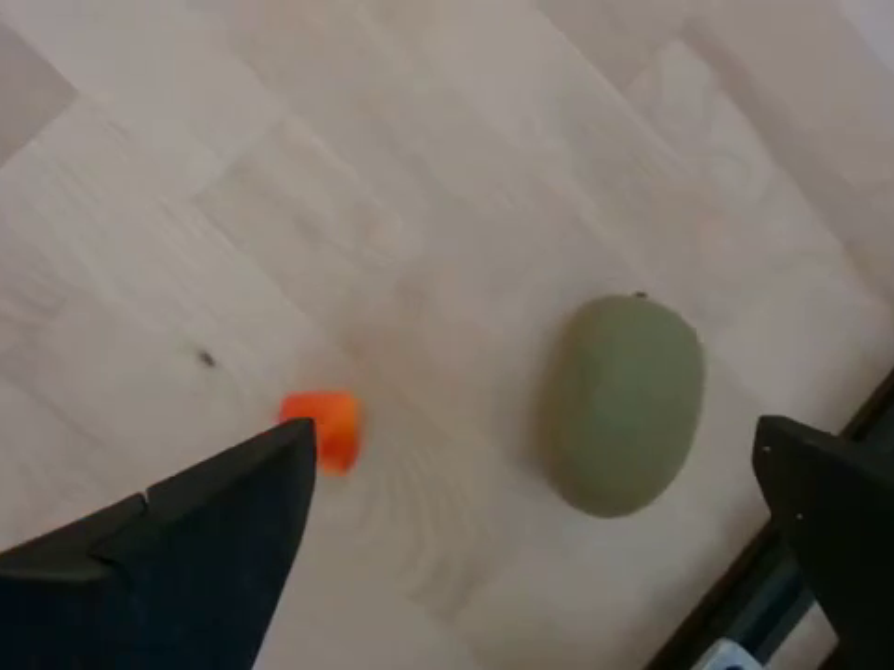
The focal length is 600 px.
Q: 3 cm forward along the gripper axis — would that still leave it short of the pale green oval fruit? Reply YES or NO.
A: YES
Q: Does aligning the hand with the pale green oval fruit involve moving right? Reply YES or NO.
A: YES
